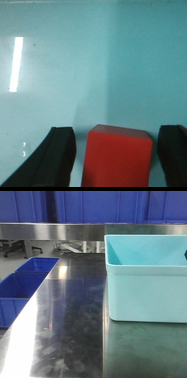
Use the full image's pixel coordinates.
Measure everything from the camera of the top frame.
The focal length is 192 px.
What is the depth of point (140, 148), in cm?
10.4
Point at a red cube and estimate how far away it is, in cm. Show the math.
Position in the image: (116, 160)
Opposite edges: (85, 154), (151, 163)
Size in pixels = √((151 − 85)² + (163 − 154)²) = 67 px
True size ≈ 3.6 cm
Distance = focal length × true size / size in pixels = 192 × 3.6 / 67 = 10.3 cm
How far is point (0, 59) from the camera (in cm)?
14.8
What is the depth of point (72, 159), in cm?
11.1
